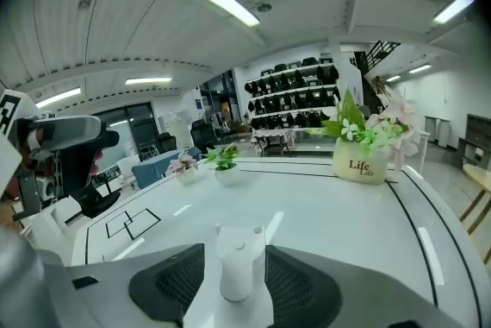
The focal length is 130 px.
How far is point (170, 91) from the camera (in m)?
3.948
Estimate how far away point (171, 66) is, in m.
2.427
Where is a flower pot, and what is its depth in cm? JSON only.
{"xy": [226, 177], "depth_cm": 28.8}
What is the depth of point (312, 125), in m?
2.419
